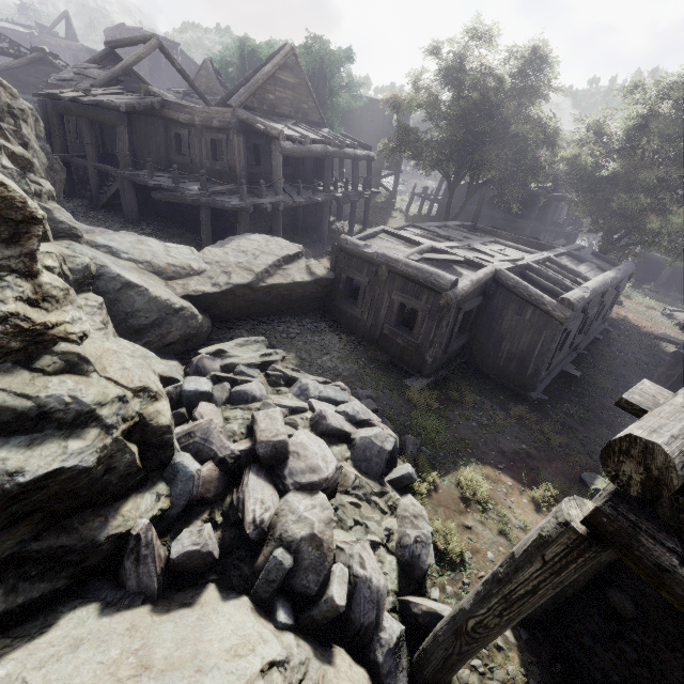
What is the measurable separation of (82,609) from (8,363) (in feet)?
9.34

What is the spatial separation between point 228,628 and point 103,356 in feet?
12.0

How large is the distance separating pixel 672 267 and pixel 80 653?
3635 centimetres

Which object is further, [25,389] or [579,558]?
[25,389]

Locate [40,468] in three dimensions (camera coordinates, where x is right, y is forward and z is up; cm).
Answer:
(-298, 337, -125)

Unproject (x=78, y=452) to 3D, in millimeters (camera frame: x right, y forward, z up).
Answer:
(-2850, 3699, -1196)

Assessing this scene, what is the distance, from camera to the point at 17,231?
12.5ft

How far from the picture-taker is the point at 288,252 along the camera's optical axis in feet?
39.1

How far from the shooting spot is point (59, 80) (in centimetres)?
1914

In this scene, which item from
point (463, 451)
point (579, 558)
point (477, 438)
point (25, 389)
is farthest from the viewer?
point (477, 438)

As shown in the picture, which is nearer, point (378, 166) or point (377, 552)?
point (377, 552)

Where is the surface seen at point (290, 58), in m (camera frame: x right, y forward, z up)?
(-2.55, 16.81, 13.95)

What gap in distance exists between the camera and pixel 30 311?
3.91 m

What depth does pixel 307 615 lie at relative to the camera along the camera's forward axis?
4.21 metres

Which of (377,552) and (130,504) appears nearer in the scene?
(130,504)

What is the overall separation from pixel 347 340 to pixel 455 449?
195 inches

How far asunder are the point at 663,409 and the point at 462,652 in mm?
3329

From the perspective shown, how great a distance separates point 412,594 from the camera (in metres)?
5.06

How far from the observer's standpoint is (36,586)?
3.65m

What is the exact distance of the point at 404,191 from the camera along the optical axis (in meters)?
62.9

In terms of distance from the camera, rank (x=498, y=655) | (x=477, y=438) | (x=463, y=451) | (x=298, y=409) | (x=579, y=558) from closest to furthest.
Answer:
(x=579, y=558) → (x=498, y=655) → (x=298, y=409) → (x=463, y=451) → (x=477, y=438)

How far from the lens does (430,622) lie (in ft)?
15.1

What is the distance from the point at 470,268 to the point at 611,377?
25.0 ft
